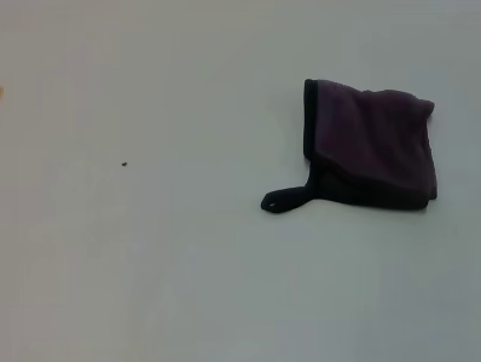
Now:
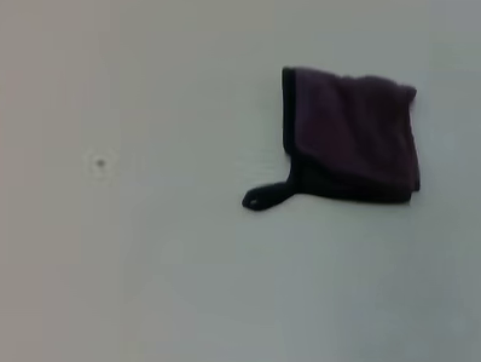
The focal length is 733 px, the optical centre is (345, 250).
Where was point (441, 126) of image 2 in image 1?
[458, 141]
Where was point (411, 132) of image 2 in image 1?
[429, 145]
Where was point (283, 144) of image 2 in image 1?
[303, 150]
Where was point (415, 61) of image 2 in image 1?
[432, 82]
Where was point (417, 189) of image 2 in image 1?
[434, 197]
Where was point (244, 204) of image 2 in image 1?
[263, 206]
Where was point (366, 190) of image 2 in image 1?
[384, 195]
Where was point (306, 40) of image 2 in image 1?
[327, 61]
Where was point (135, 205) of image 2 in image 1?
[155, 204]
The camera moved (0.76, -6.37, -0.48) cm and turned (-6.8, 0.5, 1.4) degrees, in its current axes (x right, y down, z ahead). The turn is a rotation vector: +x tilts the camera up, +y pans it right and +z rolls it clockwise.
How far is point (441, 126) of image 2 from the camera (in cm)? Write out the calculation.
Match in image 1: (458, 141)
Lens distortion: small
With the camera's turn undone = (458, 141) rotated by (6.8, -0.5, -1.4) degrees = (450, 48)
Shift in y = 48 - 126 = -78 px
Pixels from centre = 48 - 250 = -202 px
Depth = (focal length * move down - pixels from centre * move ahead) / shift = (733 * (-6.37) - (-202) * (-0.48)) / (-78) = (-4669.21 - 96.96) / (-78) = -4766.17 / (-78) = 61.1 cm
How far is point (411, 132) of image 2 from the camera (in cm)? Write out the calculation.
Match in image 1: (429, 145)
Lens distortion: small
With the camera's turn undone = (429, 145) rotated by (6.8, -0.5, -1.4) degrees = (421, 52)
Shift in y = 52 - 132 = -80 px
Pixels from centre = 52 - 250 = -198 px
Depth = (focal length * move down - pixels from centre * move ahead) / shift = (733 * (-6.37) - (-198) * (-0.48)) / (-80) = (-4669.21 - 95.04) / (-80) = -4764.25 / (-80) = 59.6 cm
